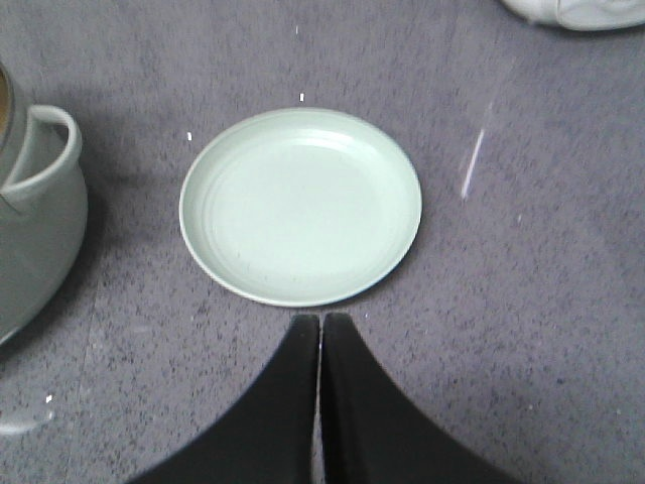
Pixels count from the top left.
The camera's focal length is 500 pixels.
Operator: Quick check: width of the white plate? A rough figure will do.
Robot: 19 centimetres
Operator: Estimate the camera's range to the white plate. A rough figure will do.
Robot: 43 centimetres
